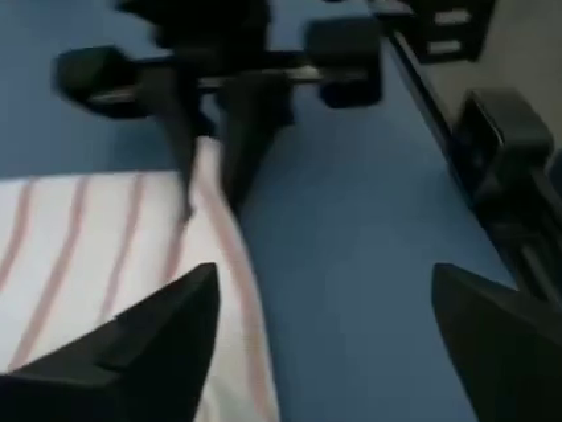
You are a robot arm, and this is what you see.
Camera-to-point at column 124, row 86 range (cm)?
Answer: It's 27.6 cm away.
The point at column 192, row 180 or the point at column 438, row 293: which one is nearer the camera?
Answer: Closer: the point at column 438, row 293
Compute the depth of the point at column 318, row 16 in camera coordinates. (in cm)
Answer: About 40.4 cm from the camera.
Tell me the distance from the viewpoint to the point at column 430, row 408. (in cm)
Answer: It's 17.2 cm away.
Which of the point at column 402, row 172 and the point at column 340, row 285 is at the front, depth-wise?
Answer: It looks like the point at column 340, row 285 is nearer.
